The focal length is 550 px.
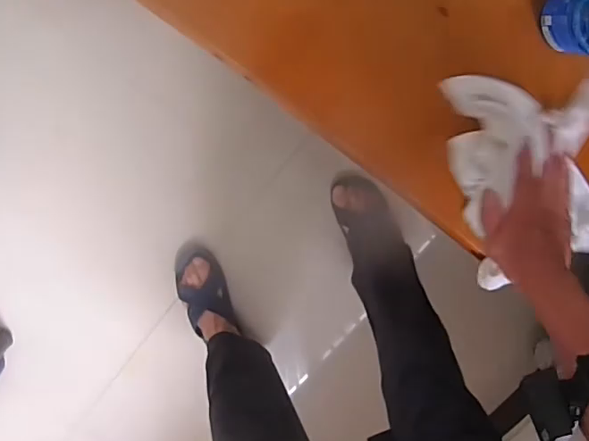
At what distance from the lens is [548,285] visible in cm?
49.8

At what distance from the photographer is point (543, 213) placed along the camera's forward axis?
0.55 meters

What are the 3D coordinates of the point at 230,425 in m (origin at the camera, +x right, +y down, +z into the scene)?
(-0.098, 0.313, 0.794)

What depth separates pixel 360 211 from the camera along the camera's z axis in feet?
3.30

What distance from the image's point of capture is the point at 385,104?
21.37 inches

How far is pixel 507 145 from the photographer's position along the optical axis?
53.8 cm

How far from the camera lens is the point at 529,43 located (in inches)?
20.71

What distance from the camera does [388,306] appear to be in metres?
0.80

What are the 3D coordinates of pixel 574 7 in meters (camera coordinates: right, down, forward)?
(0.269, -0.202, 0.447)

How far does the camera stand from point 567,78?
536 mm

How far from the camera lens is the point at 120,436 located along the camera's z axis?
124.5 cm

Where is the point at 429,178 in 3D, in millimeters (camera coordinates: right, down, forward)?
(143, -44, 570)
